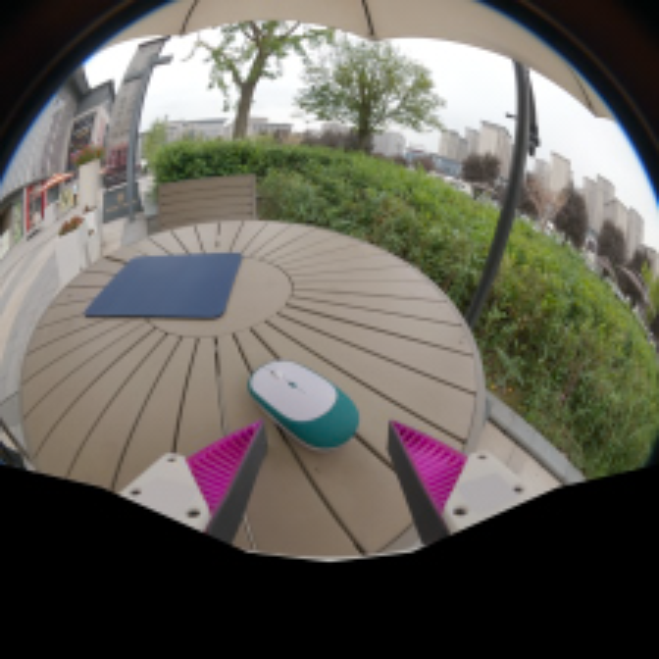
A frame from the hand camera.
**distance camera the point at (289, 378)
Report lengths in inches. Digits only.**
8.2

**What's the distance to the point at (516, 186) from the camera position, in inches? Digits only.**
20.0

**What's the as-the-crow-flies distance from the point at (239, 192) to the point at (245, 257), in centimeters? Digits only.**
79.5

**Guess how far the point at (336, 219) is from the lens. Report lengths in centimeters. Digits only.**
222.8

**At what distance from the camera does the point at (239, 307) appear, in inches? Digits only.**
12.8

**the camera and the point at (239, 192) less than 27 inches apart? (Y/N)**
N.

